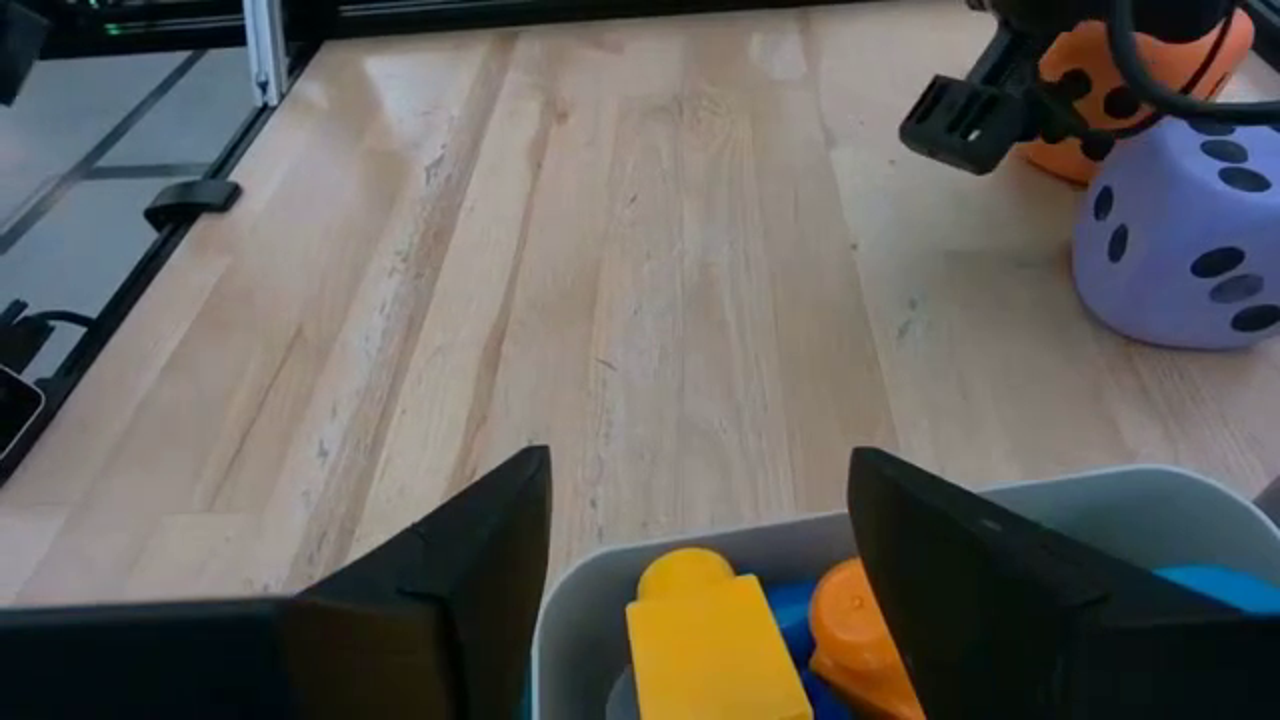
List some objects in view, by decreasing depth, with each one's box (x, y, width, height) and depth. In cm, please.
1. orange toy: [1018, 10, 236, 174]; 30.2 cm
2. purple dice: [1074, 118, 206, 232]; 25.5 cm
3. gray plastic bin: [532, 466, 748, 254]; 18.6 cm
4. blue toy: [764, 580, 54, 88]; 18.0 cm
5. orange toy: [810, 558, 114, 162]; 13.8 cm
6. yellow toy block: [626, 548, 186, 172]; 13.6 cm

